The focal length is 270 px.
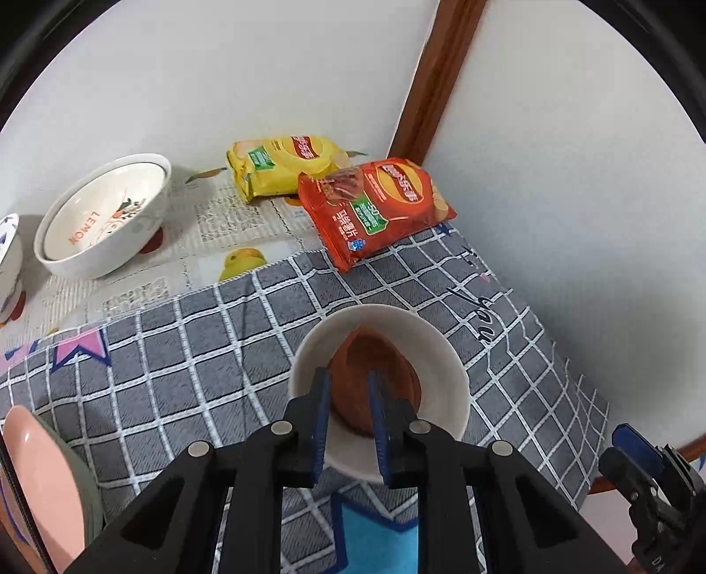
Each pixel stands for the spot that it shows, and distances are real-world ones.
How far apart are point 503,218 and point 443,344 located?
1.175ft

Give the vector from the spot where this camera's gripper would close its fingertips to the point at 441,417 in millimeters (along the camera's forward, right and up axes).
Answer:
(49, 68, -46)

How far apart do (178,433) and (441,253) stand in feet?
1.162

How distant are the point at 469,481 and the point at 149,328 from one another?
0.836 feet

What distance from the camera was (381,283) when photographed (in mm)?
287

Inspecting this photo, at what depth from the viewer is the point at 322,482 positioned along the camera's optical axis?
0.549 feet

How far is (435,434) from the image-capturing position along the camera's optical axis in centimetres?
7.3

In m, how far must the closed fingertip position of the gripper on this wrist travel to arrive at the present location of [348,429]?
0.055

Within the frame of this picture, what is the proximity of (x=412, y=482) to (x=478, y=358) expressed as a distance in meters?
0.206

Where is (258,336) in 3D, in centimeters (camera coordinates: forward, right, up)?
(22.1, -7.6, -2.5)

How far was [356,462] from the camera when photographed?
0.466 feet

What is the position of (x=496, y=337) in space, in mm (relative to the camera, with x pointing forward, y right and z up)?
(258, 158, -32)

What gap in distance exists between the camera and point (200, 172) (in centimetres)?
33.7

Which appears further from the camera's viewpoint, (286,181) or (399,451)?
(286,181)

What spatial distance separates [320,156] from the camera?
1.097ft

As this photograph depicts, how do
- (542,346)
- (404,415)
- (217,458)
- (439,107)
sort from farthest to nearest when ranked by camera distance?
(439,107)
(542,346)
(404,415)
(217,458)

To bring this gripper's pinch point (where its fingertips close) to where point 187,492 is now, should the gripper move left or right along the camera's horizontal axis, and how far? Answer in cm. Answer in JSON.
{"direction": "left", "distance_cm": 4.0}

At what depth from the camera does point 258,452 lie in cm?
6.5

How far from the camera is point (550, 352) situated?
0.913ft

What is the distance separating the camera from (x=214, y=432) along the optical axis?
17.2 cm

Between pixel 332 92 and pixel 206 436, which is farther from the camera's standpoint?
pixel 332 92

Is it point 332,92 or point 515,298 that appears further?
point 332,92

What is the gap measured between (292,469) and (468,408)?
0.468 ft

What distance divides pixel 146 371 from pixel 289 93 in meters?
0.416

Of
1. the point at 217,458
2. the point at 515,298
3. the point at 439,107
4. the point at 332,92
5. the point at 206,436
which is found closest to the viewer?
the point at 217,458

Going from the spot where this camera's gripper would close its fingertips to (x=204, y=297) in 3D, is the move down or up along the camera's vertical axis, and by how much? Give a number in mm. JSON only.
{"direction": "up", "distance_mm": 44}

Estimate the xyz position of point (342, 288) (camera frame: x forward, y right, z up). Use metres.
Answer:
(0.265, -0.005, 0.018)
